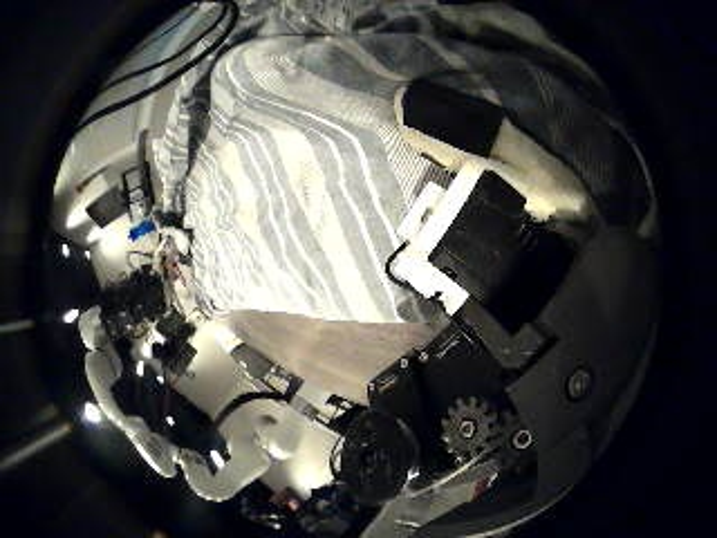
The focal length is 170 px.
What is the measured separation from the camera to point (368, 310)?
0.385 ft

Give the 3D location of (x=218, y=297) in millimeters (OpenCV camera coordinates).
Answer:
(-208, 50, 216)

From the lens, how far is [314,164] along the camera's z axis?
0.08 meters

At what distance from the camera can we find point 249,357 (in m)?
1.40

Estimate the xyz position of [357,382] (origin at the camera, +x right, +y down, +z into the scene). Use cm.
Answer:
(0.7, 17.4, 21.8)

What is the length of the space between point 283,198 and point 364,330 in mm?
124

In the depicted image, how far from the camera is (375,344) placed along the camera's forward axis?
14.7 centimetres

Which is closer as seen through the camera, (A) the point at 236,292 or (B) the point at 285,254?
(B) the point at 285,254

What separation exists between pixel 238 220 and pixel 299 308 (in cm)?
9.8

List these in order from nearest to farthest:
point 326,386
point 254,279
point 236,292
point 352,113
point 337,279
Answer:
point 352,113 < point 337,279 < point 254,279 < point 236,292 < point 326,386

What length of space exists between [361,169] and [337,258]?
5.6 cm

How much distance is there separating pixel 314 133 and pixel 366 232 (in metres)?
0.06

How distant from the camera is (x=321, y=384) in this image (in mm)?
312

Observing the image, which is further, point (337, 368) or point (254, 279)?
point (337, 368)

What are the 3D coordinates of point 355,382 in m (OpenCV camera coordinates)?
(0.004, 0.176, 0.221)

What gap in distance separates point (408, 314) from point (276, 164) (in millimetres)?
130

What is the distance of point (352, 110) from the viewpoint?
0.06m

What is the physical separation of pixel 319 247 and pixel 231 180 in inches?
3.91

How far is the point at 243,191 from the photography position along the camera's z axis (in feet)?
0.38

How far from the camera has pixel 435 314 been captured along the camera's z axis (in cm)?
9.8

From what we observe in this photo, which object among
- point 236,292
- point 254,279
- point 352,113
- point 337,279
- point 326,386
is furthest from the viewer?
point 326,386

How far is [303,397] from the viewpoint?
0.42 m

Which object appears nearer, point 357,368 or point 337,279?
point 337,279
